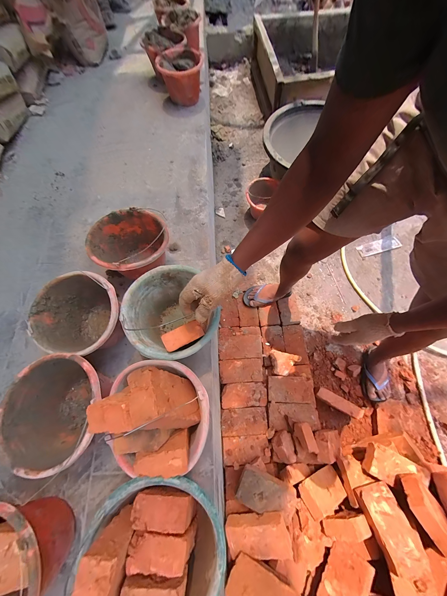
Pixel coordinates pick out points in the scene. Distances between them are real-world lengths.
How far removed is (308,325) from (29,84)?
75.15 inches

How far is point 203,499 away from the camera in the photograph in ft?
1.361

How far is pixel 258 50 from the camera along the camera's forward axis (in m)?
1.612

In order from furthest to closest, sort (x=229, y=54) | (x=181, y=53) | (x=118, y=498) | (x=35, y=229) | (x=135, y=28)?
(x=229, y=54)
(x=135, y=28)
(x=181, y=53)
(x=35, y=229)
(x=118, y=498)

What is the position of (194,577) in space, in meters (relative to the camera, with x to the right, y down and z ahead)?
(-0.056, 0.566, 0.419)

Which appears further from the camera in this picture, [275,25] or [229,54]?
[229,54]

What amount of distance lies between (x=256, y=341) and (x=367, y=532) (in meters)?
0.705

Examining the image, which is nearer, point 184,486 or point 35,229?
point 184,486

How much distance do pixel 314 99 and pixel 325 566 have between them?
2.177m

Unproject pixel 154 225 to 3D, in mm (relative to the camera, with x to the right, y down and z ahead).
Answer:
(-236, -248, 761)

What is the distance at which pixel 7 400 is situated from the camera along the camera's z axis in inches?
20.03

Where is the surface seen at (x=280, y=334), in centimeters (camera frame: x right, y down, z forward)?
(29.4, 18.9, 107.4)

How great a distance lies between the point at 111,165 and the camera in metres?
1.055

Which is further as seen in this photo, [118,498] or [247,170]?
[247,170]

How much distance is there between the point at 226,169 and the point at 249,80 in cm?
77.9

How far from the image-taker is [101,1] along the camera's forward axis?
1204mm

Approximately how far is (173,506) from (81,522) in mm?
349

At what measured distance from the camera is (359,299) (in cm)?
115.1

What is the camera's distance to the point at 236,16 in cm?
162.5

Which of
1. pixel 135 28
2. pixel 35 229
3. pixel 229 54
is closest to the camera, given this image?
pixel 35 229

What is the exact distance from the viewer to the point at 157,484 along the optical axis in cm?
43.1

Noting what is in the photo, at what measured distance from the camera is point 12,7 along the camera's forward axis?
893 millimetres

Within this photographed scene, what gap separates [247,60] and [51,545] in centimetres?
266.5
